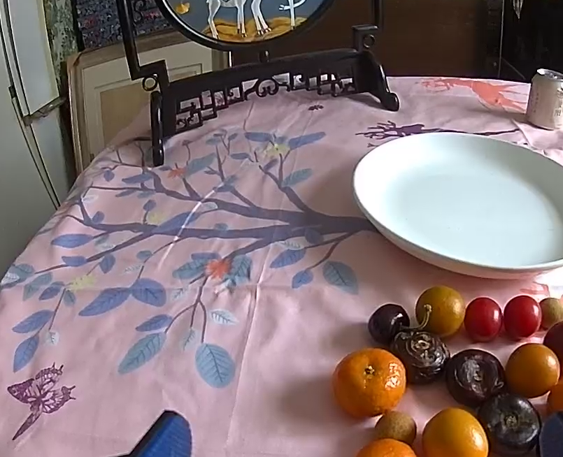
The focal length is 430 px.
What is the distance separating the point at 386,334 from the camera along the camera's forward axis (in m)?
0.279

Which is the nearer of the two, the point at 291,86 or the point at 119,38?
the point at 291,86

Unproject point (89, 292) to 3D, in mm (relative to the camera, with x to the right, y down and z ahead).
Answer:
(-189, 55, 386)

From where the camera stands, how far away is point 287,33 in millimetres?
630

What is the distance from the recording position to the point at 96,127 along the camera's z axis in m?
1.466

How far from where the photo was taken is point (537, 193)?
41.5cm

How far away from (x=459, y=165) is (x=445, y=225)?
0.407 ft

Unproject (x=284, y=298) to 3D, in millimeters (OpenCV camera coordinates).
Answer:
(2, 56, 342)

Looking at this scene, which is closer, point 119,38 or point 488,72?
point 488,72

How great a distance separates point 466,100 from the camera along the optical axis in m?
0.682

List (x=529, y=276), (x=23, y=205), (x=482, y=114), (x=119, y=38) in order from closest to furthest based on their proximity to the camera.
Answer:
(x=529, y=276) → (x=482, y=114) → (x=23, y=205) → (x=119, y=38)

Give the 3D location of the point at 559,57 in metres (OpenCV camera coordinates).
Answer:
(0.824, -0.575, 1.063)

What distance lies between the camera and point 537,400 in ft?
0.739

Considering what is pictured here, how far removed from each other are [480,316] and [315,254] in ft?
0.523

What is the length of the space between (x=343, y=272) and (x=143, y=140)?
0.467 metres

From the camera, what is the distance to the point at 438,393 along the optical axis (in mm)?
251

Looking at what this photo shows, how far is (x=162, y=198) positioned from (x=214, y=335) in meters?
0.249

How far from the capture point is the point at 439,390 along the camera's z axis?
25.2 cm

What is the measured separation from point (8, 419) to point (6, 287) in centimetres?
17.4

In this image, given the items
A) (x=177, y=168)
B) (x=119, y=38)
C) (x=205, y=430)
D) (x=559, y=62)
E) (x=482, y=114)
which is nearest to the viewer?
(x=205, y=430)

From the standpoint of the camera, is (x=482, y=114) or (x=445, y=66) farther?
(x=445, y=66)

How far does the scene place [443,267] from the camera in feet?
1.051

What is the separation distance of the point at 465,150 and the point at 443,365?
0.315 meters
